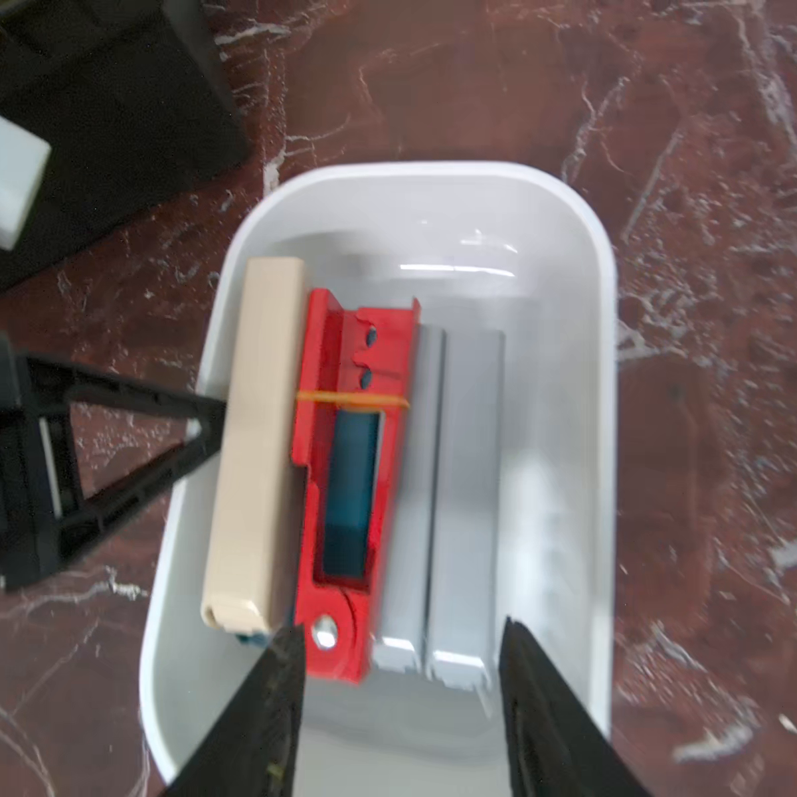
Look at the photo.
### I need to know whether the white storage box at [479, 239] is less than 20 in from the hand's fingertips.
yes

